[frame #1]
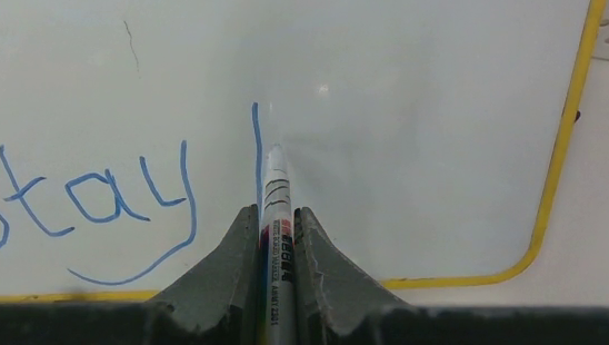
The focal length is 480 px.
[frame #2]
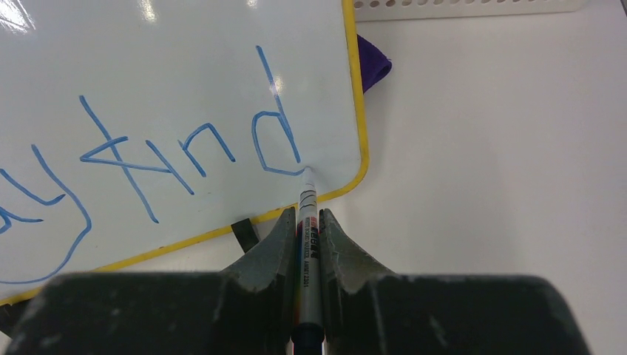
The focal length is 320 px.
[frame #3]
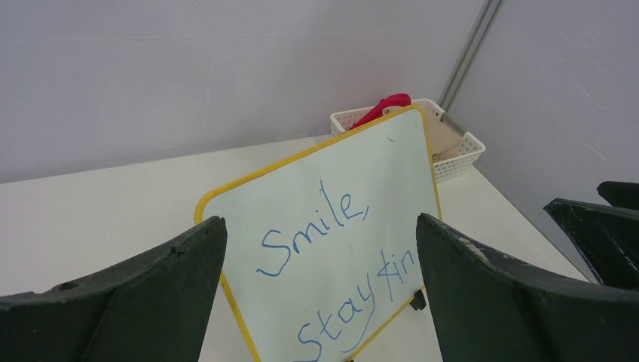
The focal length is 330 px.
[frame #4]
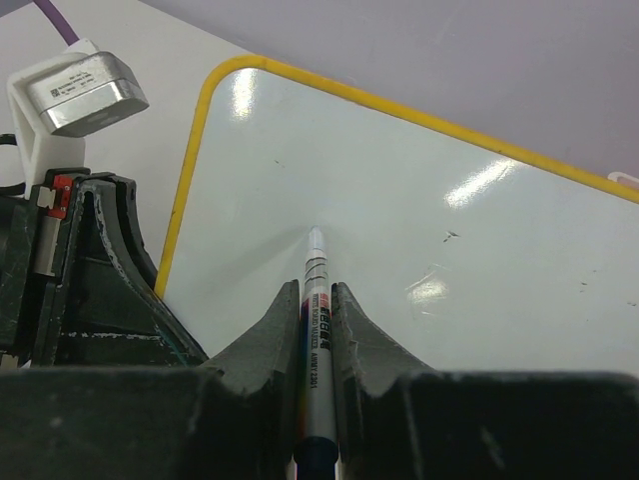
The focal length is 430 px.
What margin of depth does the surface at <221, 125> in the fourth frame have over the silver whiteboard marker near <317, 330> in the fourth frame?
Roughly 0.090 meters farther from the camera.
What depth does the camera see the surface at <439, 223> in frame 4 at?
Approximately 0.217 meters.
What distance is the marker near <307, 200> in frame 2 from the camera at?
Depth: 0.150 meters.
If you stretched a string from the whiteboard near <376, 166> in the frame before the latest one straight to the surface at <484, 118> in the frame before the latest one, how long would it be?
Roughly 0.537 meters in a straight line.
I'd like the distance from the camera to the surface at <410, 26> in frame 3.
Approximately 0.699 meters.
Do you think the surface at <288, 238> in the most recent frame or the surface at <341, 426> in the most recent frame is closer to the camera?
The surface at <341, 426> in the most recent frame sits closer.
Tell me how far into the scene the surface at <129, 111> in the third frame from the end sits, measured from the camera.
Its depth is about 0.165 meters.
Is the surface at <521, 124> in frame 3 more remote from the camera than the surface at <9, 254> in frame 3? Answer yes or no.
yes
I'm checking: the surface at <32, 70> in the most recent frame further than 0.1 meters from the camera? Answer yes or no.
yes
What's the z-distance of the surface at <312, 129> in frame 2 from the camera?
The surface at <312, 129> in frame 2 sits about 0.197 meters away.
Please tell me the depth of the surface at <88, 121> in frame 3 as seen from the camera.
Around 0.552 meters.
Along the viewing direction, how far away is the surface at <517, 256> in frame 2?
0.240 meters, roughly.
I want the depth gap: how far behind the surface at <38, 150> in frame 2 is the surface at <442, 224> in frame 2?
That's about 0.085 meters.
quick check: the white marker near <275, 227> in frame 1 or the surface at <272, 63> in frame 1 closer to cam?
The white marker near <275, 227> in frame 1 sits closer.
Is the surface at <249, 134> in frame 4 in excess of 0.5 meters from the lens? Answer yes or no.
no
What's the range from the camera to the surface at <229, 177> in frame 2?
The surface at <229, 177> in frame 2 sits about 0.200 meters away.
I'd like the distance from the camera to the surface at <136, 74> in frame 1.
Looks like 0.200 meters.
